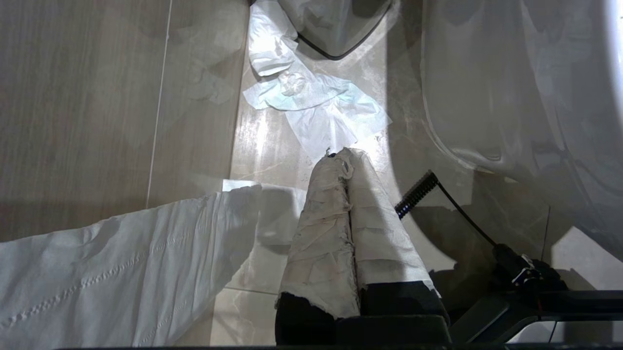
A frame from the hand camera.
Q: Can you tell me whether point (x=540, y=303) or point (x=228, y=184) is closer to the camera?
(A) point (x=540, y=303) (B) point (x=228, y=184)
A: A
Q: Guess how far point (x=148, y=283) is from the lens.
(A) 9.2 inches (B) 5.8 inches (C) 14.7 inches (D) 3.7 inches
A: B
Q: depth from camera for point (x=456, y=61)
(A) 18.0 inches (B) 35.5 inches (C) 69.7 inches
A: A
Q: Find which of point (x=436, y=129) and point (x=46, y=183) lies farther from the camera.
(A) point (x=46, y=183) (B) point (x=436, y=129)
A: B
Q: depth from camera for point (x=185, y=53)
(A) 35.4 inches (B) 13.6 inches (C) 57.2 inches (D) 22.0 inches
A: B
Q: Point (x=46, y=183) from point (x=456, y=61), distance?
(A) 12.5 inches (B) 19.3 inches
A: B
